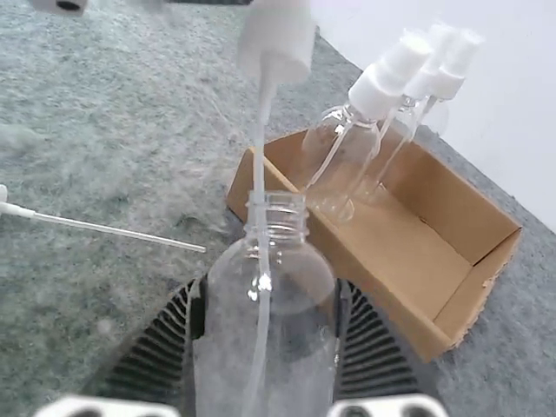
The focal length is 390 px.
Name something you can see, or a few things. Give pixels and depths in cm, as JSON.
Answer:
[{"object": "open bottle", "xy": [265, 321], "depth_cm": 11.5}]

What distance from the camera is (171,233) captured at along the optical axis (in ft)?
0.770

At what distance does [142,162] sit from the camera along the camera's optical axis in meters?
0.262

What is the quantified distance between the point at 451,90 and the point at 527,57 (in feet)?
0.679

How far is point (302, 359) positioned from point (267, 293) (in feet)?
0.072

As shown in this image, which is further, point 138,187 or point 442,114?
point 442,114

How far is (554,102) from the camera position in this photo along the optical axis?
1.234 feet

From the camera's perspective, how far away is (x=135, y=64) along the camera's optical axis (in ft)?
1.093

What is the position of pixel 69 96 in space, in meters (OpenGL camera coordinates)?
(-0.145, 0.078, -0.280)

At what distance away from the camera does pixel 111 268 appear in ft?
0.687

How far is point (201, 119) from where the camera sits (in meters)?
0.309

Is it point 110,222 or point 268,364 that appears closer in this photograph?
point 268,364

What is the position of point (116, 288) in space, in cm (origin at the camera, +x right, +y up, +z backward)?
(-8.1, -4.2, -20.3)

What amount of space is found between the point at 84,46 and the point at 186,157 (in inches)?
5.70

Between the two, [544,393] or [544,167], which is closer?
[544,393]

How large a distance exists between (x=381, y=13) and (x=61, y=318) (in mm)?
451

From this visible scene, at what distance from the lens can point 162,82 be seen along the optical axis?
325 mm

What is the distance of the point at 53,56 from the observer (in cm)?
30.6
